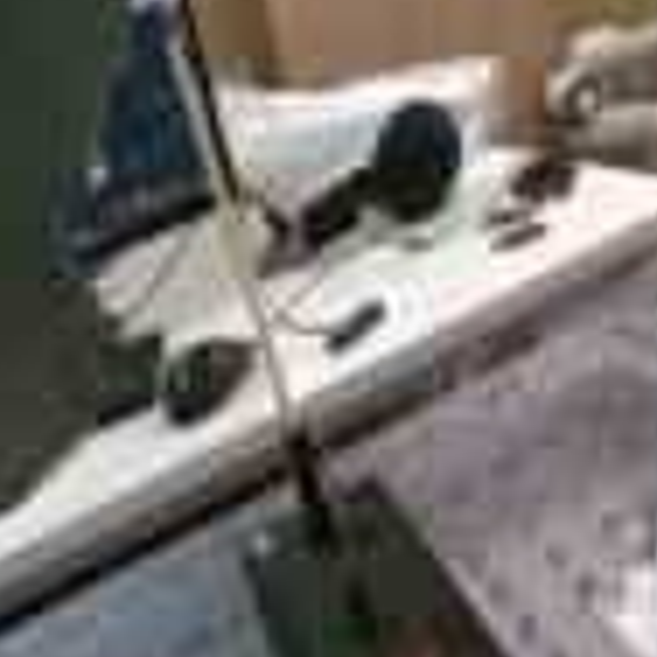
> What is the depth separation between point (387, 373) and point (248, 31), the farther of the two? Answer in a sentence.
In this image, point (248, 31) is behind point (387, 373) by roughly 1.908 m.
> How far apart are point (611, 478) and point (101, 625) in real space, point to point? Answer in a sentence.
Between point (611, 478) and point (101, 625), the distance is 0.229 m.
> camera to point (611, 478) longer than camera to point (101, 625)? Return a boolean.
false
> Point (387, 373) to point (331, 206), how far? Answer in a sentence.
Point (387, 373) and point (331, 206) are 0.357 m apart.
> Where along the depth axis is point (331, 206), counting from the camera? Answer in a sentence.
Point (331, 206) lies at roughly 1.132 m from the camera.
